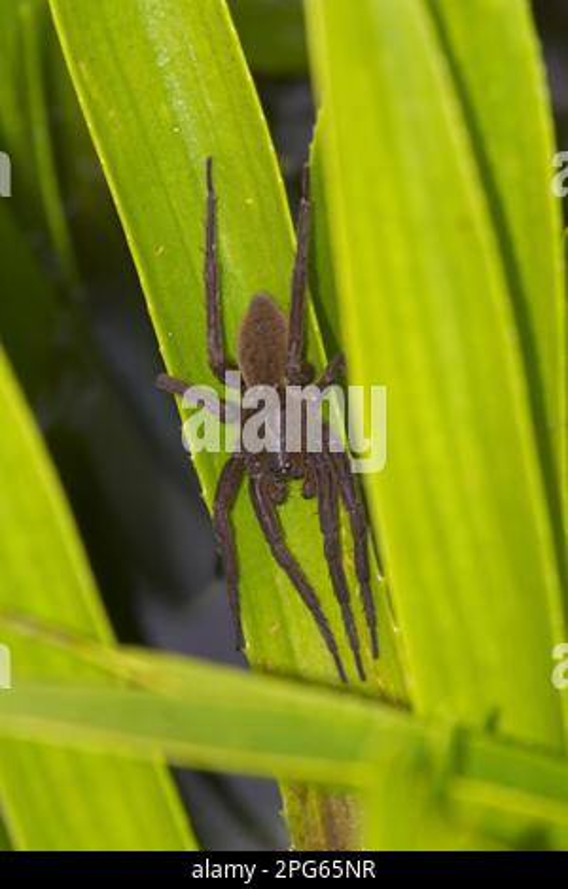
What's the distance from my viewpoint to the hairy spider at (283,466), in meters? 0.178
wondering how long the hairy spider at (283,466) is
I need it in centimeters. 4.7
